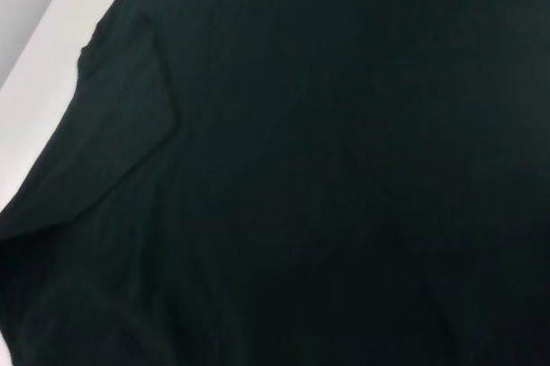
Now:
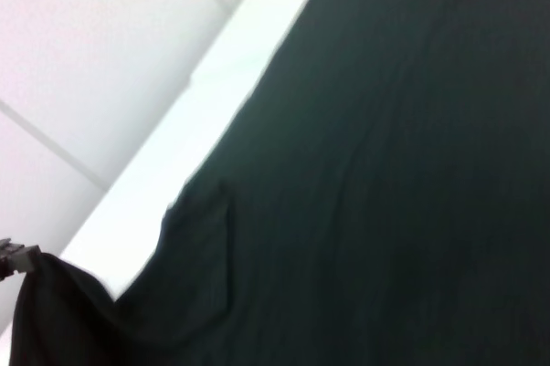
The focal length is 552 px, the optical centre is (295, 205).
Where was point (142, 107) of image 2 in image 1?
[9, 21]
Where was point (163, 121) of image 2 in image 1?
[36, 42]
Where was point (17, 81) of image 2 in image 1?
out of view
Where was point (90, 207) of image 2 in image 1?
out of view
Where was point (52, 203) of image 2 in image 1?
out of view
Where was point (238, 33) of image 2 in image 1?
out of view
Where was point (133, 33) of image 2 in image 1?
out of view
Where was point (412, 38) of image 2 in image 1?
out of view
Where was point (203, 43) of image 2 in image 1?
out of view
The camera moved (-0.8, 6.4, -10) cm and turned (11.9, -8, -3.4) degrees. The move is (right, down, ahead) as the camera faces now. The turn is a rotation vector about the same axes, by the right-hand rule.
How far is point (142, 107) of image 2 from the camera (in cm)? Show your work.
In image 1: (9, 21)
Lens distortion: small
Without the rotation = (9, 21) rotated by (-11.9, 8, 3.4) degrees = (118, 136)
Parallax in y = 136 - 107 = 29 px
Pixels from centre = 136 - 205 = -69 px
Depth = (focal length * move down - pixels from centre * move ahead) / parallax = (552 * 6.4 - (-69) * (-10)) / 29 = (3532.8 - 690) / 29 = 2842.8 / 29 = 98.0 cm
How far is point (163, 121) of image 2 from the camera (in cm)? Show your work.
In image 1: (36, 42)
Lens distortion: small
Without the rotation = (36, 42) rotated by (-11.9, 8, 3.4) degrees = (139, 155)
Parallax in y = 155 - 121 = 34 px
Pixels from centre = 155 - 205 = -50 px
Depth = (focal length * move down - pixels from centre * move ahead) / parallax = (552 * 6.4 - (-50) * (-10)) / 34 = (3532.8 - 500) / 34 = 3032.8 / 34 = 89.2 cm
